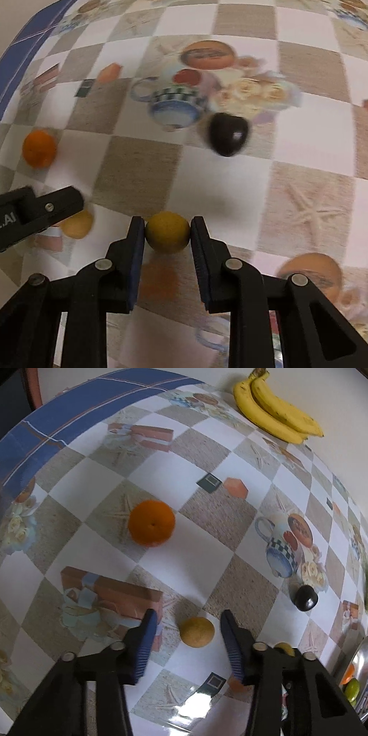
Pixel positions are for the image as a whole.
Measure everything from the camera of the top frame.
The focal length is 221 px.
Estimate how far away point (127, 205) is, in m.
0.16
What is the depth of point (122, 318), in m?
0.13
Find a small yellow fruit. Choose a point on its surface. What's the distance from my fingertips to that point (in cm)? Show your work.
Where the fingertips would meet: pixel (166, 227), depth ≈ 12.9 cm
Small yellow fruit: pixel (167, 231), depth ≈ 11.3 cm
Forward = object depth − fingertip depth = 11.3 − 12.9 = -1.6 cm
Right of the fingertips ≈ 0.0 cm
Down from the fingertips ≈ -0.2 cm
Straight-line distance = √(forward² + right² + down²) = √((-1.6)² + 0.0² + (-0.2)²) = 1.6 cm
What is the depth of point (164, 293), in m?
0.13
